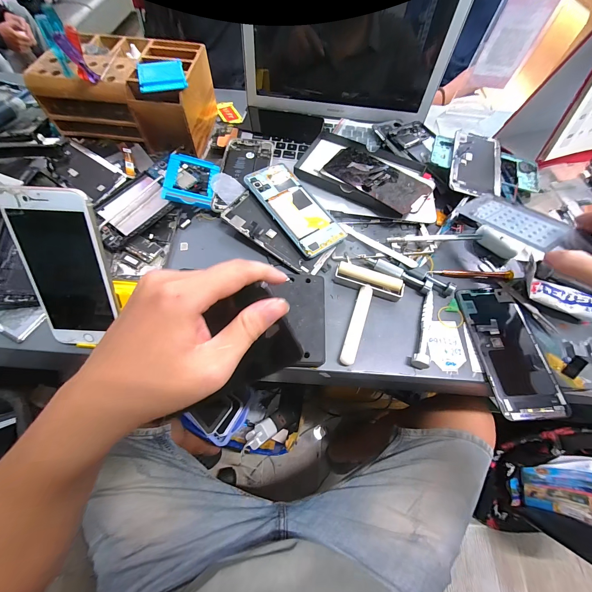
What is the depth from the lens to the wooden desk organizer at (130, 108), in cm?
40.7
